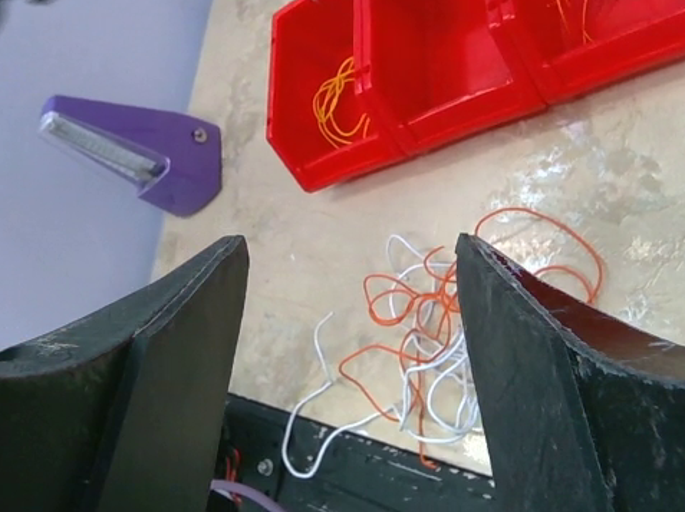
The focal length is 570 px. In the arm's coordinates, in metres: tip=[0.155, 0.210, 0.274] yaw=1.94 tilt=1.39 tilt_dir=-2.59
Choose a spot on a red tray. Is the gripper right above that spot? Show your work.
Red tray: pixel (579, 65)
Going straight down, the gripper lands at: (679, 353)
Error right in the picture ≈ -0.003 m
Error up in the picture ≈ 0.175 m
Picture right, in the arm's axes = (cos(yaw), sin(yaw)) = (cos(1.94), sin(1.94)) = (-0.361, 0.933)
Picture up, in the arm's axes = (-sin(yaw), cos(yaw)) = (-0.933, -0.361)
Move = error right · picture right + error up · picture up = -0.003 · (-0.361, 0.933) + 0.175 · (-0.933, -0.361) = (-0.162, -0.066) m
Target = tip + move = (0.155, 0.210) + (-0.162, -0.066) = (-0.007, 0.144) m
Distance to move = √((-0.162)² + (-0.066)²) = 0.175 m
Lined up (within 0.02 m)? 0.175 ≥ 0.02, so no
